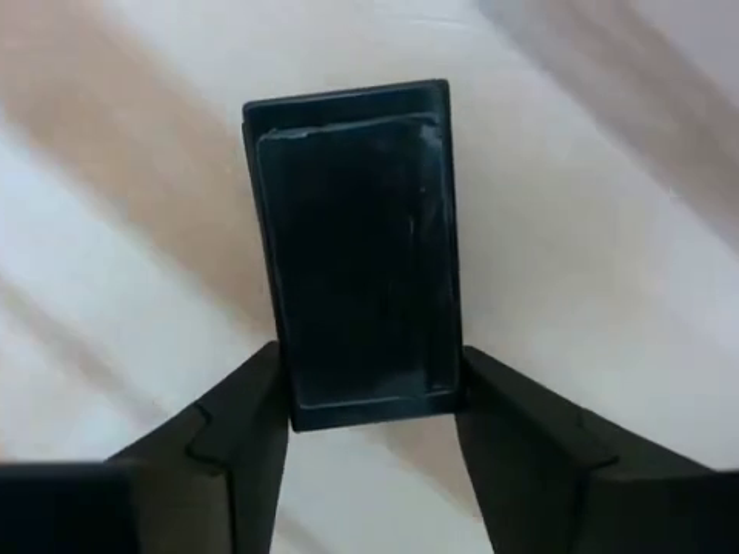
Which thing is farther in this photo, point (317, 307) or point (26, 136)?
point (26, 136)

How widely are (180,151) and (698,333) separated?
127 mm

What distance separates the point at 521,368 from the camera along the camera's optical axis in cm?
12.5

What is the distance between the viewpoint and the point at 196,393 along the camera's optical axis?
13.1 cm

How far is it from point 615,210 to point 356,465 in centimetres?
8.9

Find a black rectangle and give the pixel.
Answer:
(357,245)

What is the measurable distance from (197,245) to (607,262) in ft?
0.315

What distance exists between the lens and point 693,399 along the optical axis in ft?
0.411

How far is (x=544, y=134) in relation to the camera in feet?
0.365

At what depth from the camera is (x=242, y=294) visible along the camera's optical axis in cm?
12.3

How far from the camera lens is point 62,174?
0.117m

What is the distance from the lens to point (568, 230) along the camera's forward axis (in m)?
0.116

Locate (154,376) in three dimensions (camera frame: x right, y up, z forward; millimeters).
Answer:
(-58, -27, 130)

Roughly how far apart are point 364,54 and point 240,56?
2.7cm

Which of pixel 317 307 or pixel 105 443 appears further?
pixel 105 443

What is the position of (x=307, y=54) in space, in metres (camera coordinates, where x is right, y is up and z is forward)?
(-0.014, 0.049, 0.108)

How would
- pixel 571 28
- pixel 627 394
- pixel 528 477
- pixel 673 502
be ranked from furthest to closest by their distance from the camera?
pixel 627 394 → pixel 571 28 → pixel 528 477 → pixel 673 502

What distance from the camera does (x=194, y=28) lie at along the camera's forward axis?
0.108 m
